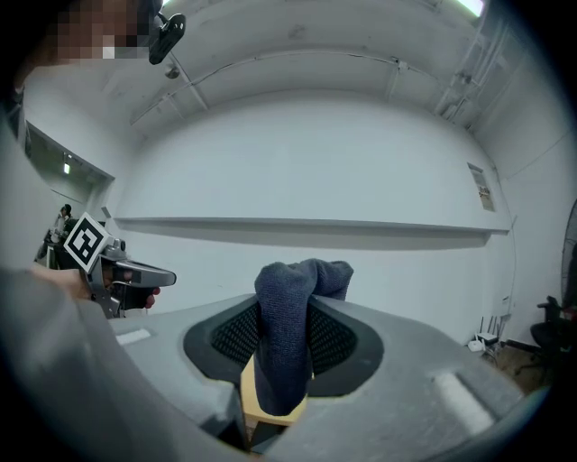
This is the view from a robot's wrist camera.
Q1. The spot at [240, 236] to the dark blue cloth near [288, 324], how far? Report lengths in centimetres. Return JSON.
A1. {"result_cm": 101.3}

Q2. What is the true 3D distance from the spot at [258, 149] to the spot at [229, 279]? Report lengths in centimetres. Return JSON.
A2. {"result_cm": 106.4}

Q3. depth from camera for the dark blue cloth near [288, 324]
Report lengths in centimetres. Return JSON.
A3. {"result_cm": 8.4}

